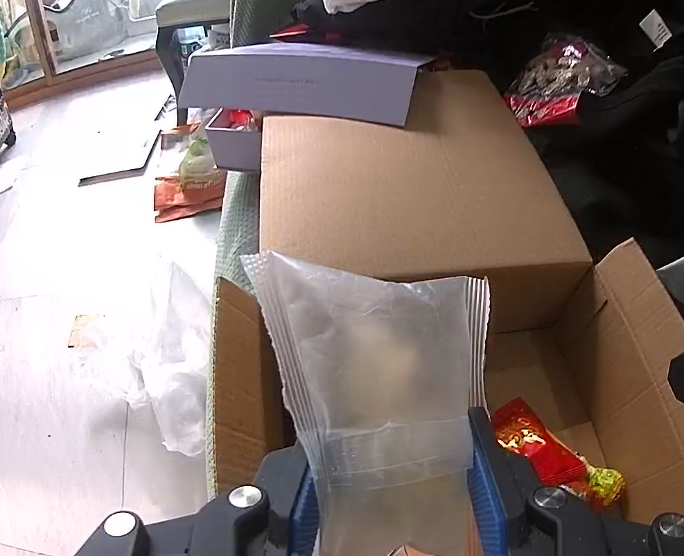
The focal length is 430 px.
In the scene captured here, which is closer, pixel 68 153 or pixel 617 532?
pixel 617 532

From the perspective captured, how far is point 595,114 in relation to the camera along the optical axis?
0.29 meters

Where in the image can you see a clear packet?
(382, 386)

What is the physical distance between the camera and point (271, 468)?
88 mm

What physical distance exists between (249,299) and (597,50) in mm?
367

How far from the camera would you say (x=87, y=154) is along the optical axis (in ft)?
3.89

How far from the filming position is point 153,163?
1.14 meters

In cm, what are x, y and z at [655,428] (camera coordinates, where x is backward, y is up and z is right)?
(-20.4, -9.4, 19.8)

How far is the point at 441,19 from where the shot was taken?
0.42m

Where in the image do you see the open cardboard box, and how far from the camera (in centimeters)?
(659, 393), 20.3 centimeters

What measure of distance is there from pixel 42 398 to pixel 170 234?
18.98 inches

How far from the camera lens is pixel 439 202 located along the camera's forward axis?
0.943ft

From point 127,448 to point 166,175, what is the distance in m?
0.69

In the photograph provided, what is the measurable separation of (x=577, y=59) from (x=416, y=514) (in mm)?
390

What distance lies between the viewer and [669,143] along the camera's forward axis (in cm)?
23.0

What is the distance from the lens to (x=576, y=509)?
0.208 feet

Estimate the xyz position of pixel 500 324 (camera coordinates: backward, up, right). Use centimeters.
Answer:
(-31.4, -3.6, 12.3)

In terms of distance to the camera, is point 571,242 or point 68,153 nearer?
point 571,242

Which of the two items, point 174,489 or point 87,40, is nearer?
point 174,489
